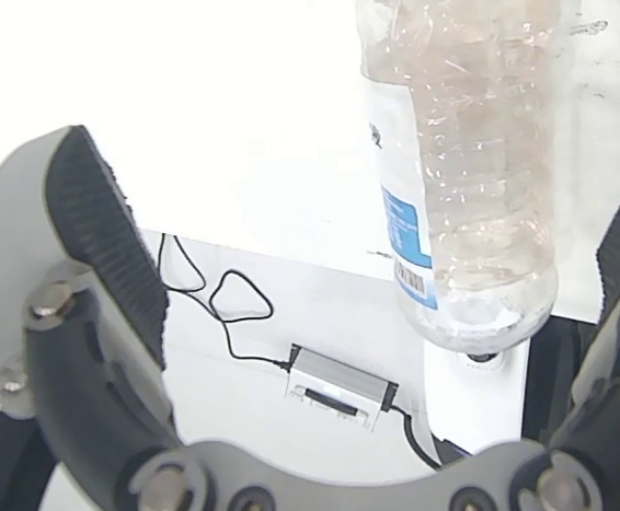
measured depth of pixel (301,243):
30 cm.
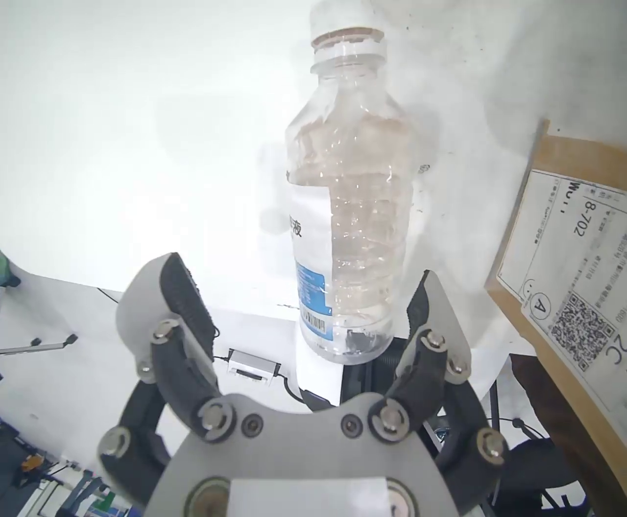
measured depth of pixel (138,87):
14 cm.
